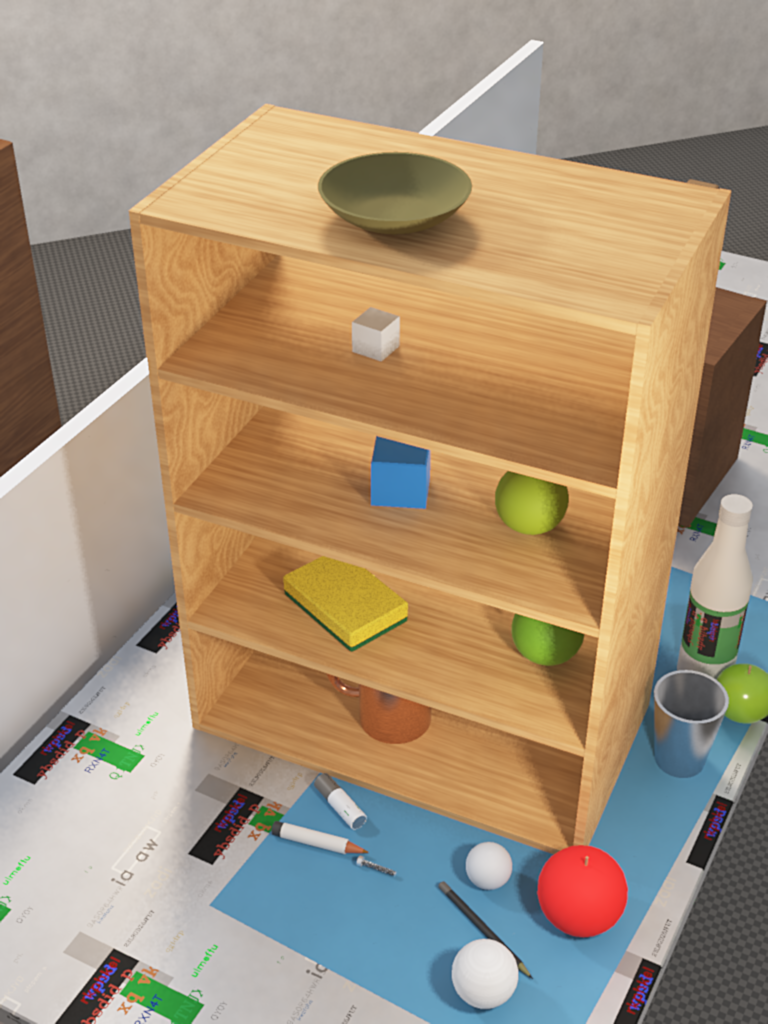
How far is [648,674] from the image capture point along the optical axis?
4.803 ft

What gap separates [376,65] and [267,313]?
8.181 ft

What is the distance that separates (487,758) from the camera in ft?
4.79

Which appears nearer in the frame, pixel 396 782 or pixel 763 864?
pixel 396 782

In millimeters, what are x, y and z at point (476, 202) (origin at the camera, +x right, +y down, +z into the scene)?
(73, -245, 1150)

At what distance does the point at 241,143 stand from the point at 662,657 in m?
0.73

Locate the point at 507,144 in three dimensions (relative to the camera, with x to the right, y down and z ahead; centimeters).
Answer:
(19.2, -57.1, 225.3)

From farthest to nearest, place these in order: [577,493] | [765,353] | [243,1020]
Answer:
[765,353] → [577,493] → [243,1020]

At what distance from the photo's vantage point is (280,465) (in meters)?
1.36

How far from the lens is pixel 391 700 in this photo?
143.7 centimetres

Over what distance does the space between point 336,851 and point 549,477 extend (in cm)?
46.7

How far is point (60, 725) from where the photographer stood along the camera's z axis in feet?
4.96

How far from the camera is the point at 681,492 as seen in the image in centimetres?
134.6

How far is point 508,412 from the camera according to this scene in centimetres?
117.6

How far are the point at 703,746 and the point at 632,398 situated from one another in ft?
1.66

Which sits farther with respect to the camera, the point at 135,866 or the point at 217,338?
the point at 135,866

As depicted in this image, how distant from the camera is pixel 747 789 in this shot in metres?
2.22
